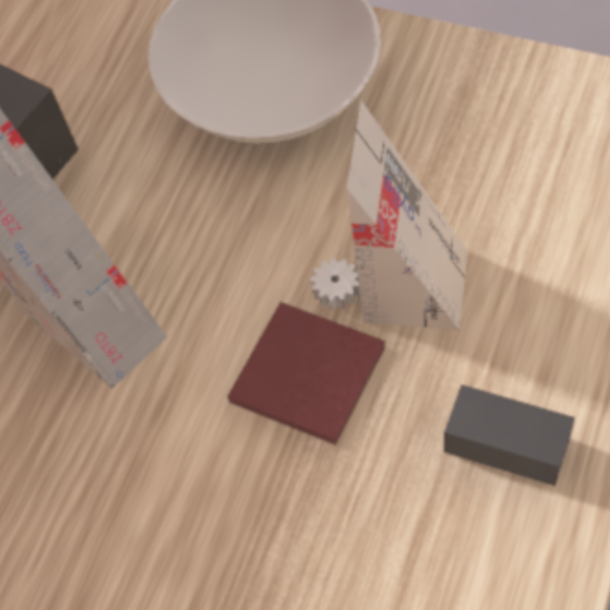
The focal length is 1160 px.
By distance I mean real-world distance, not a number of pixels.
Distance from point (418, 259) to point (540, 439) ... 0.123 meters
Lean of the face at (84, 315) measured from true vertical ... 28 deg
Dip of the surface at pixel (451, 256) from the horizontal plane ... 67 deg
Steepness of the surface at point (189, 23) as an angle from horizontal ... 55 deg
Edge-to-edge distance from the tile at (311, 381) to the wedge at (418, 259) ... 0.011 meters
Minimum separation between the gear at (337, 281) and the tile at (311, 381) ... 0.011 meters
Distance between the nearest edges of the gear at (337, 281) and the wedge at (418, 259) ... 0.005 meters
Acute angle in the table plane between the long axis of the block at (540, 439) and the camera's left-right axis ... 21 deg
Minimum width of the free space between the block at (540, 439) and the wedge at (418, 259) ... 0.051 meters
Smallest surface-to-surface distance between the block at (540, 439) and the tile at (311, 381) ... 0.057 meters
